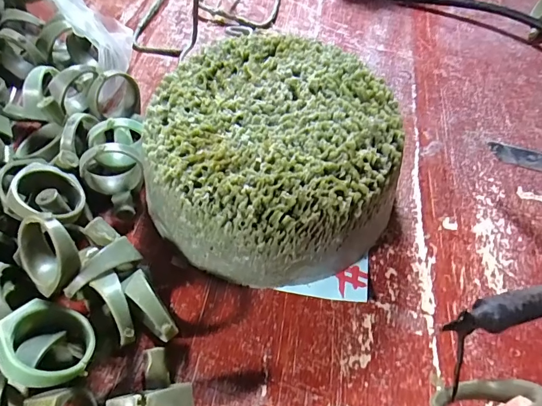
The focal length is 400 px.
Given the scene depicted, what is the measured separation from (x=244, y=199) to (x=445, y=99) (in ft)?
0.49

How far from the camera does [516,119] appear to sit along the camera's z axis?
0.716ft

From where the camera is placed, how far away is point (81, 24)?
0.579ft

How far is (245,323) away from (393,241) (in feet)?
0.24

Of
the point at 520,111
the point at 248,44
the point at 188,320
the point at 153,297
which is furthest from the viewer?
the point at 520,111

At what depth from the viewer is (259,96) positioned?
6.19 inches

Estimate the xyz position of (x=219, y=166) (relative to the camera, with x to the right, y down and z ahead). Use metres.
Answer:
(-0.018, -0.013, 0.140)

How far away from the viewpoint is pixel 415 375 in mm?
147

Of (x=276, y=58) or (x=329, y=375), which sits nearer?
(x=329, y=375)

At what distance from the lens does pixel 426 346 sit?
0.15 metres

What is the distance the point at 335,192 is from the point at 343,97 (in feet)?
0.15

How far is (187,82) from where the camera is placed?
0.540ft

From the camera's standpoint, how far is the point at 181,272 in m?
0.17

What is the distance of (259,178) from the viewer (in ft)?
0.45

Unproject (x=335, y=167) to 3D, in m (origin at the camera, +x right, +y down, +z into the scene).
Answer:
(0.023, -0.013, 0.142)

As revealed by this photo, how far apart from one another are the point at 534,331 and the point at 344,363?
0.251ft

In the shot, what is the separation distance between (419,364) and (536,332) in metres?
0.05

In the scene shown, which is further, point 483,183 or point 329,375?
point 483,183

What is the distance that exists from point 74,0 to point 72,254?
0.355ft

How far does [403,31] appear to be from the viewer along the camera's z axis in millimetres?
256

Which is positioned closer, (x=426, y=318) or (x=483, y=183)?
(x=426, y=318)

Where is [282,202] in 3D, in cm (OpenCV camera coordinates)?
(0.4, 0.0, 13.5)

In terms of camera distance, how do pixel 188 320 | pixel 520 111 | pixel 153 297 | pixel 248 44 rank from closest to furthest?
1. pixel 153 297
2. pixel 188 320
3. pixel 248 44
4. pixel 520 111
